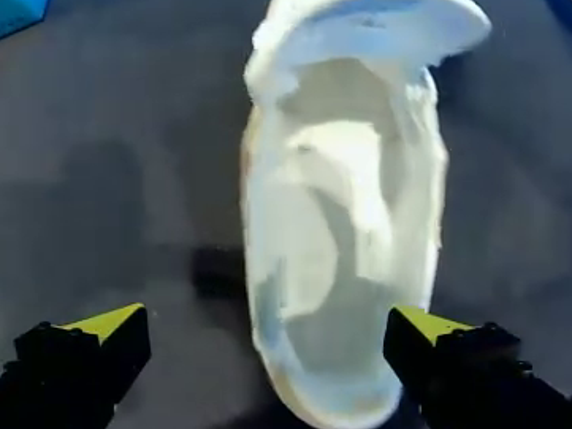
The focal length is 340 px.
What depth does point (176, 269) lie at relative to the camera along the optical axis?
9.02 inches

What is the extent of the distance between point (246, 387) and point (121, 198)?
0.556 ft

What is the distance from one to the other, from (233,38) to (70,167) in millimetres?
173

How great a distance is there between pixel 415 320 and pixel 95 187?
0.241 m

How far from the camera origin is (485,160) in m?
0.230

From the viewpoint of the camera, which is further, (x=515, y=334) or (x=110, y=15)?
(x=110, y=15)

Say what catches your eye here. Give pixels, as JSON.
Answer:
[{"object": "shoe", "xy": [343, 176]}, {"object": "raised tongue", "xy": [376, 26]}]

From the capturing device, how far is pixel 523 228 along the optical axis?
0.742 feet

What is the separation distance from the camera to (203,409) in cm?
22.2

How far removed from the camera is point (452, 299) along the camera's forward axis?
224 mm

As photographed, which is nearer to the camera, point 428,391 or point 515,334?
point 428,391

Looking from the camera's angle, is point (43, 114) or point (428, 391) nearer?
point (428, 391)

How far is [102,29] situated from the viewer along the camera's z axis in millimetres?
243

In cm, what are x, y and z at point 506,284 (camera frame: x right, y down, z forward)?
(17.7, 6.0, 22.4)

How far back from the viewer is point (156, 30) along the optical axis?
241 mm

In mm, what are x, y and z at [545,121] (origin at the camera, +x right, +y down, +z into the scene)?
(241, -78, 231)

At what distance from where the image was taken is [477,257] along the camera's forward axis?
8.89 inches

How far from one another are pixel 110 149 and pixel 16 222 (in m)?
0.122
